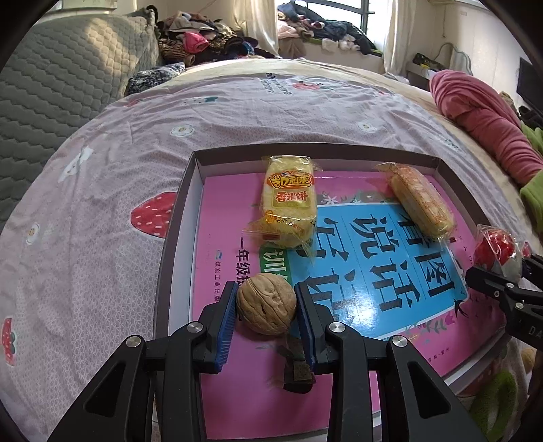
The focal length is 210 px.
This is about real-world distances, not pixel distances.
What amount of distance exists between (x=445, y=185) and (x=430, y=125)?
0.908 ft

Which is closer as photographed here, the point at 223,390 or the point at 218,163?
the point at 223,390

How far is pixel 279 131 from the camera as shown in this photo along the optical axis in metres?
0.233

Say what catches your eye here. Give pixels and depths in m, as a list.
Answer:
- walnut [266, 303]: 0.100 m
- bedsheet [101, 170]: 0.214 m
- tray [176, 218]: 0.134 m
- pink book [237, 401]: 0.089 m

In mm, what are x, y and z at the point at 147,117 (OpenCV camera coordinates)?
(-230, -220, 307)

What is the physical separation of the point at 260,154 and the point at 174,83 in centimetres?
73.8

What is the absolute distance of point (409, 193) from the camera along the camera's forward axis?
0.524ft

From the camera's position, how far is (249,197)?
17.9 cm

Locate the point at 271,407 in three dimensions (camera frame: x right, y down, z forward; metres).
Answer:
(0.002, 0.097, 0.087)

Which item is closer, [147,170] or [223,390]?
[223,390]

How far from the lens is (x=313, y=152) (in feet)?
0.629

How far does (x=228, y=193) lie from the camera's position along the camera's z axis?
0.594 feet

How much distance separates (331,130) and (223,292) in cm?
25.1

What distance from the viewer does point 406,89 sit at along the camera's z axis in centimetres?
76.2

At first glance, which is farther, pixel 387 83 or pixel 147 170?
pixel 387 83

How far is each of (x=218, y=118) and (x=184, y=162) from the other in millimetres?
109

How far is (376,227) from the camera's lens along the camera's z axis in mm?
162

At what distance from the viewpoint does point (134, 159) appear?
0.725 ft
